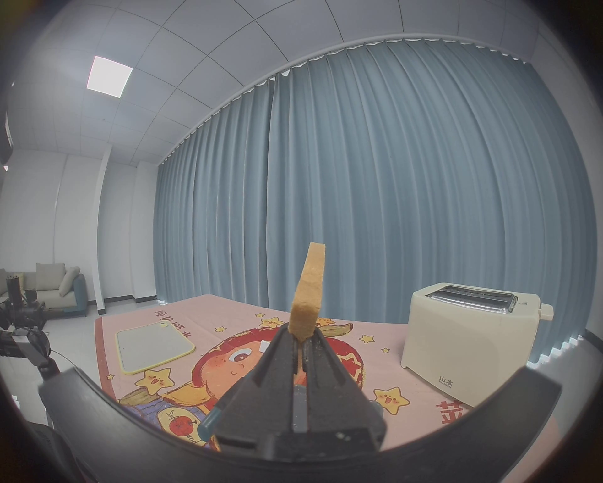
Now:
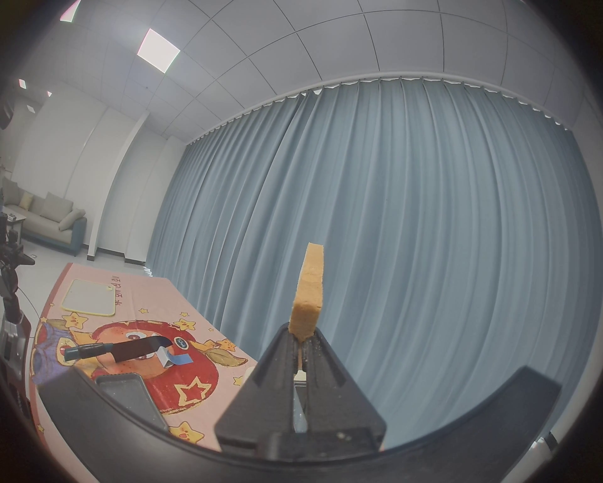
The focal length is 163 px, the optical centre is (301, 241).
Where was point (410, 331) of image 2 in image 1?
[446, 262]
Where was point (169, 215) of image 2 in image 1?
[166, 241]
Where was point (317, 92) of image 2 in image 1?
[285, 74]
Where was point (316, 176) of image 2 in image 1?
[320, 152]
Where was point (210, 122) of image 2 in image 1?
[178, 134]
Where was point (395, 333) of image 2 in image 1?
[435, 267]
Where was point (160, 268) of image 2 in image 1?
[176, 294]
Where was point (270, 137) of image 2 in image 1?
[254, 129]
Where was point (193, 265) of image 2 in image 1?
[214, 278]
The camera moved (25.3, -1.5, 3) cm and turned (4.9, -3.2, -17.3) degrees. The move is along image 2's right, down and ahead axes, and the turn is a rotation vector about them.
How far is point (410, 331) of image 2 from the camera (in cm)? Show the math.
Same point in image 1: (446, 262)
Lens distortion: too large to triangulate
Depth ≈ 63.2 cm
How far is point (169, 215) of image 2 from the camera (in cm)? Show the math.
Same point in image 1: (166, 241)
Lens distortion: too large to triangulate
Depth ≈ 230.3 cm
